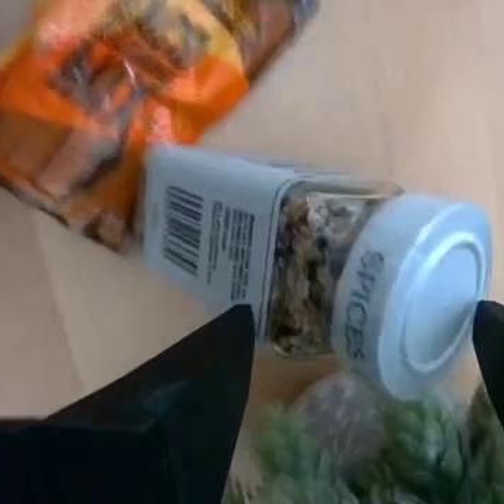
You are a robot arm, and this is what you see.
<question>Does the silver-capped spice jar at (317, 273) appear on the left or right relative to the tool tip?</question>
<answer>left</answer>
